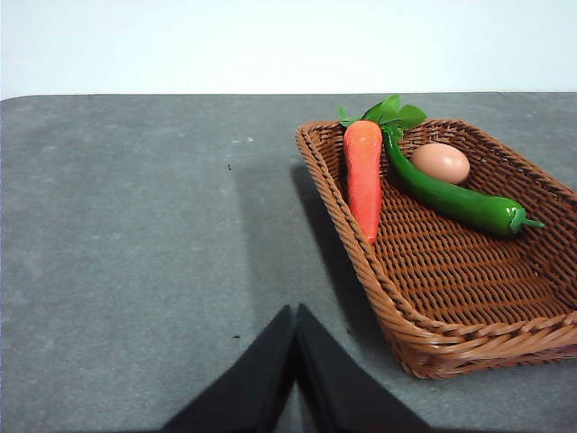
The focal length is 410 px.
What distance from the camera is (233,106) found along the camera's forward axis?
0.671 m

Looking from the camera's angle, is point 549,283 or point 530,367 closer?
point 530,367

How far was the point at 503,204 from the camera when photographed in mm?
335

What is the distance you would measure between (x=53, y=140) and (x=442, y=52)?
2.130 ft

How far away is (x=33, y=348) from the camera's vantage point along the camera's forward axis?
25.9 cm

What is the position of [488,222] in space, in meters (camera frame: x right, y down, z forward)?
(0.160, 0.004, 0.341)

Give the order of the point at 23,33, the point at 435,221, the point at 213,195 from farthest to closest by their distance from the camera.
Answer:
the point at 23,33 → the point at 213,195 → the point at 435,221

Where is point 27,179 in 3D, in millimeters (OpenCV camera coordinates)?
(-287, -41, 441)

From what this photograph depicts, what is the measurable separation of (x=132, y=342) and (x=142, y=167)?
261 millimetres

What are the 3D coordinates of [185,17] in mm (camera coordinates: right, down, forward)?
(-174, -315, 651)

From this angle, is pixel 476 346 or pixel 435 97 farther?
pixel 435 97

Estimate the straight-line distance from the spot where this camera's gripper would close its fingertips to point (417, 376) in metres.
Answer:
0.154

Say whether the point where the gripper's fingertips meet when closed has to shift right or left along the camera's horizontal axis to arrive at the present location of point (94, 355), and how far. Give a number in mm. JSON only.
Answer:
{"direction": "left", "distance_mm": 126}

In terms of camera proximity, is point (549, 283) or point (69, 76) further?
point (69, 76)

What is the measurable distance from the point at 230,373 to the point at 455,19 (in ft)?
2.607

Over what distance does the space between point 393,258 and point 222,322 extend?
143mm

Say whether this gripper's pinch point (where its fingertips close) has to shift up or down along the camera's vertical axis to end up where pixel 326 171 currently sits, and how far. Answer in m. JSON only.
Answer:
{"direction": "up", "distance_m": 0.067}

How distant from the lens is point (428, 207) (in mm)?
391

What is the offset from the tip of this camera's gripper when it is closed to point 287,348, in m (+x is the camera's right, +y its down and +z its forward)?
(-0.003, 0.002, -0.025)

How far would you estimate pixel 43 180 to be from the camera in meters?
0.440

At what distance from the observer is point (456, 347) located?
19.1 cm

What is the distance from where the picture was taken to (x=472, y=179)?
0.419 metres

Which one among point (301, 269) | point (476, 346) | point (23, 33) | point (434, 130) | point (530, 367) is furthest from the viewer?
point (23, 33)

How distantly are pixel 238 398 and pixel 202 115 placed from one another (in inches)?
23.74

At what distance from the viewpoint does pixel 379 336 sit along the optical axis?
27.7cm

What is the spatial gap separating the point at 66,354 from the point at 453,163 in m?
0.361

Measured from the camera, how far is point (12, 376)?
0.242m
